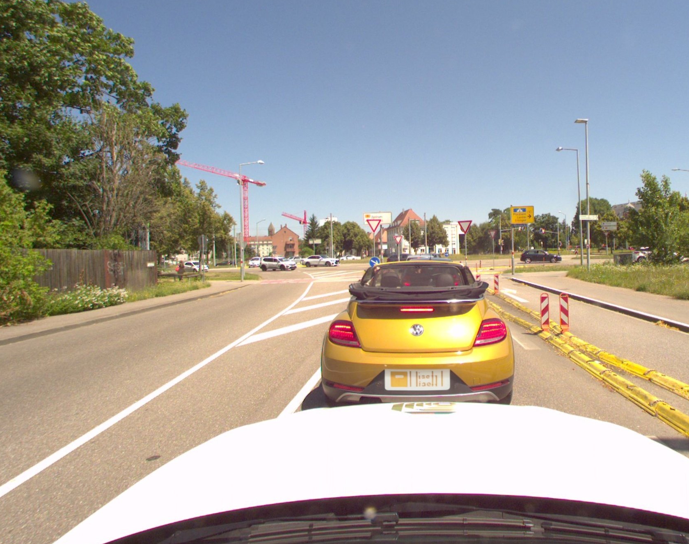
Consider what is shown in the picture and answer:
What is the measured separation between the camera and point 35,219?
17.9 meters

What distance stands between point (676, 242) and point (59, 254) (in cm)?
2823

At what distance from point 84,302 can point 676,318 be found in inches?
652

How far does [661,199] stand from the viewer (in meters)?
19.5

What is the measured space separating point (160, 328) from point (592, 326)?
9725mm

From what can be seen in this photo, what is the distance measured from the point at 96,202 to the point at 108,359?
16285mm

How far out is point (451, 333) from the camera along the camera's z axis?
3321 millimetres

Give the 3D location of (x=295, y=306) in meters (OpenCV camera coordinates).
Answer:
(-1.34, 1.05, 13.04)

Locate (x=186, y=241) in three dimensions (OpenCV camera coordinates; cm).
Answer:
(-1361, -284, 3918)

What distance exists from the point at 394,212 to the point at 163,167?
1390cm

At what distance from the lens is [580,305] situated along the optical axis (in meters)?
10.2

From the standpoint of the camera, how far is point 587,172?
18.4 meters

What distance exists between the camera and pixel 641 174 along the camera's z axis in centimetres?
2004

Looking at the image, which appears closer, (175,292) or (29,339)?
(29,339)

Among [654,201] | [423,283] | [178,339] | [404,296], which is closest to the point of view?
[404,296]

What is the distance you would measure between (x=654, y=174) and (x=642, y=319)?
17.8 meters

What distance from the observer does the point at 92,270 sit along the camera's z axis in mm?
16580

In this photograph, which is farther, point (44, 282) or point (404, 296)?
point (44, 282)

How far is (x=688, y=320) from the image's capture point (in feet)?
22.3

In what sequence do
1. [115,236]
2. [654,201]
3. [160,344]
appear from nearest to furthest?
[160,344] → [115,236] → [654,201]

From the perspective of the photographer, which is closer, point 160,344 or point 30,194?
point 160,344

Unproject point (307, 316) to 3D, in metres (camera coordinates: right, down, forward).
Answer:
(-0.78, 1.10, 10.49)

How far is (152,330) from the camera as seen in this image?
1024 centimetres
